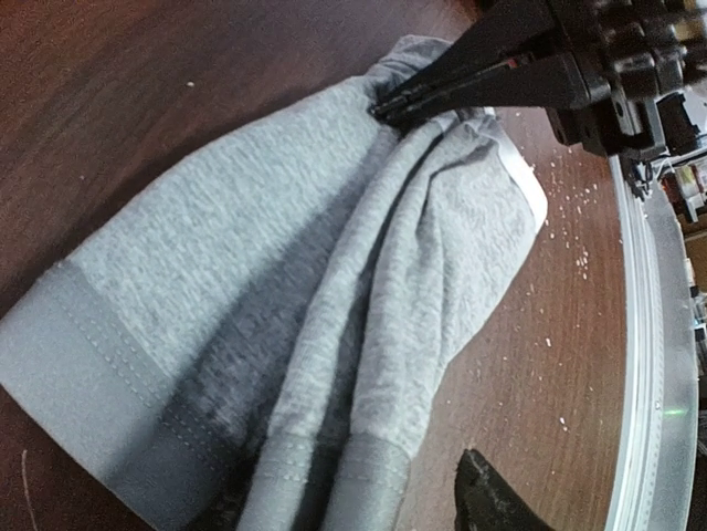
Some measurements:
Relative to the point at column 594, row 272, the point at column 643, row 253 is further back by 4.9 inches.
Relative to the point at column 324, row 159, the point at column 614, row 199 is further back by 9.2 inches.
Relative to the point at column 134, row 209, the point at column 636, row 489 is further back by 6.9 inches.
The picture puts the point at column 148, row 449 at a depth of 2.9 inches.
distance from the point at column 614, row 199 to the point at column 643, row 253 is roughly 3.8 inches
